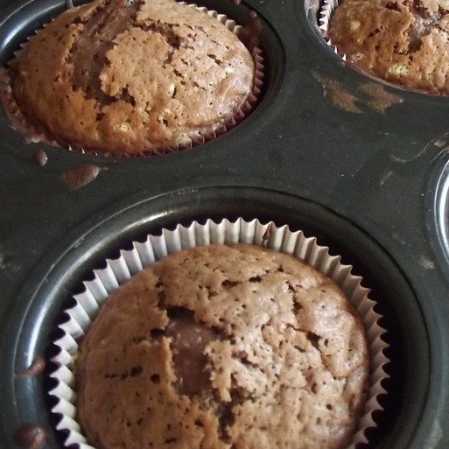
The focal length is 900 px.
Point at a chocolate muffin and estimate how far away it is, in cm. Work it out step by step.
Position in the image: (129, 76)
Edges: (4, 83), (253, 66)
Apparent size = √((253 − 4)² + (83 − 66)²) = 250 px
Real size ≈ 6.1 cm
Distance from the camera = focal length × real size / apparent size = 900 × 6.1 / 250 = 22.0 cm
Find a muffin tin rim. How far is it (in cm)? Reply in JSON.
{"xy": [48, 9], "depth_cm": 23.7}
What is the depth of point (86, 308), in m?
0.19
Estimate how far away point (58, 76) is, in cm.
21.8
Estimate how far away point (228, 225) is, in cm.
20.0
